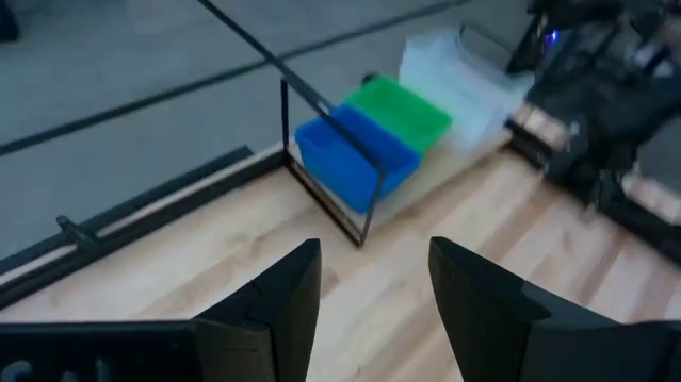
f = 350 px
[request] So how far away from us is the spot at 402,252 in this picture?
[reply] 20.9 inches
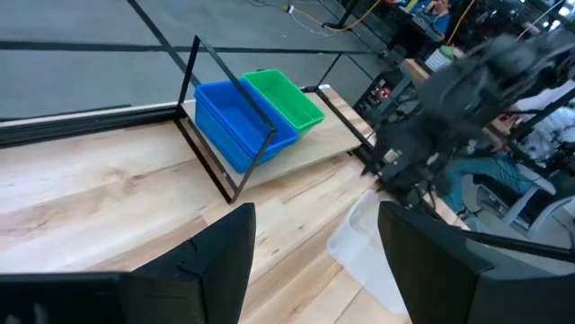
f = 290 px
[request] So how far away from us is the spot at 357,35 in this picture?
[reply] 188.9 inches
